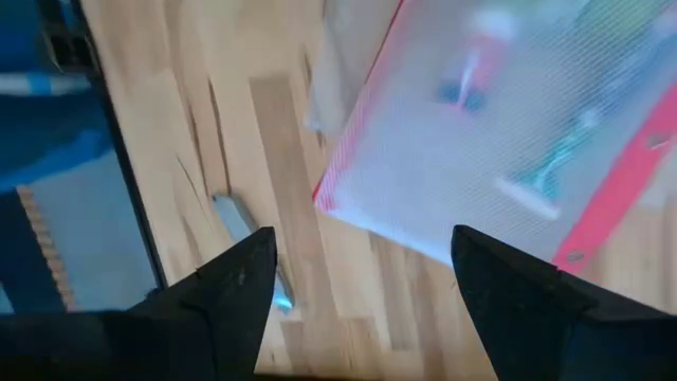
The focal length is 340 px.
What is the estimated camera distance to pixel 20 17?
14.28 inches

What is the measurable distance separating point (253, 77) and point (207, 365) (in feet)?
1.069

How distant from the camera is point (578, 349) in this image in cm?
5.7

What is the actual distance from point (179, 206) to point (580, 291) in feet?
1.383

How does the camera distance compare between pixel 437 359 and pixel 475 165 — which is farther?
pixel 437 359

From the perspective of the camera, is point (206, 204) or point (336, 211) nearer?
point (336, 211)

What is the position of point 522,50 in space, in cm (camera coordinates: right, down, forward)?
(13.4, -10.0, 24.5)

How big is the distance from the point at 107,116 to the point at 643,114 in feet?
1.720

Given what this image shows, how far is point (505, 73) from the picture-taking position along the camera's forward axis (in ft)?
0.829

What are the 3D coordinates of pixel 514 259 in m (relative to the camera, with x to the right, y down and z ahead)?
(0.040, 0.016, 0.077)

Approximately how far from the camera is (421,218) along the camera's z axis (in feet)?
0.998

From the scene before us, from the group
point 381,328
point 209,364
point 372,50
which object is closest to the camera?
point 209,364

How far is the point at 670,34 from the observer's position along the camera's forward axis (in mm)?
222

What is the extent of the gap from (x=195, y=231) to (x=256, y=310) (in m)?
0.364

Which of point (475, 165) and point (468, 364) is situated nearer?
point (475, 165)

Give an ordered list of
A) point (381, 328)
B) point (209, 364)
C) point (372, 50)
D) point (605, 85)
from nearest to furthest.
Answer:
1. point (209, 364)
2. point (605, 85)
3. point (372, 50)
4. point (381, 328)

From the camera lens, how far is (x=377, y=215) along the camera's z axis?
31.3 centimetres

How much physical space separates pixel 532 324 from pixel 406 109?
0.233m

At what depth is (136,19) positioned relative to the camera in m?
0.367

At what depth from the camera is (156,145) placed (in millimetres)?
400

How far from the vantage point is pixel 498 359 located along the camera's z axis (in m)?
0.080

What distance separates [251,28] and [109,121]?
0.720 feet

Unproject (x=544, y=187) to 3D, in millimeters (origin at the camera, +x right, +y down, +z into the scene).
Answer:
(164, -1, 268)
